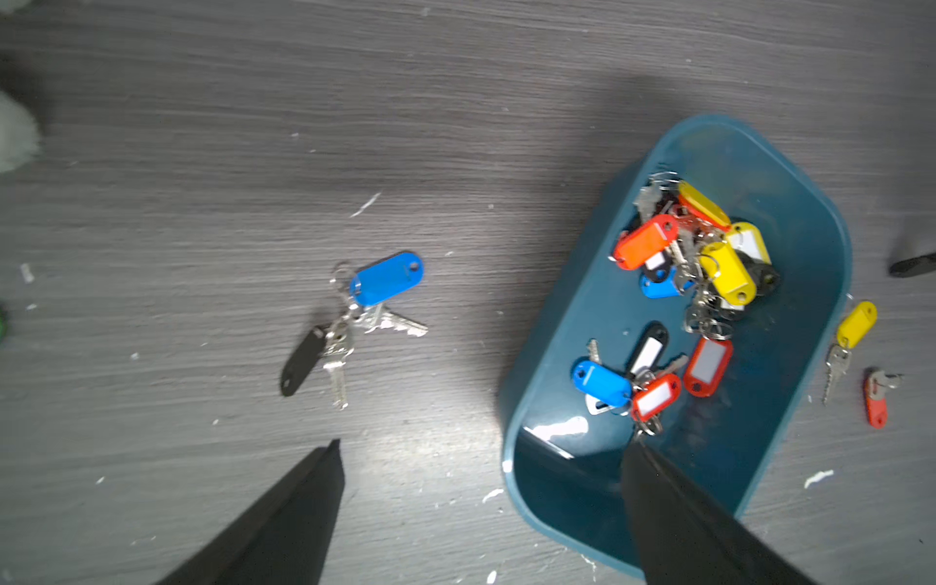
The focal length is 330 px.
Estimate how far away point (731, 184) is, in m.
0.23
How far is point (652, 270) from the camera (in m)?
0.24
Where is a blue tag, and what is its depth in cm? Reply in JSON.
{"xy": [395, 275], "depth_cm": 21.7}
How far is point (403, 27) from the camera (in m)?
0.21
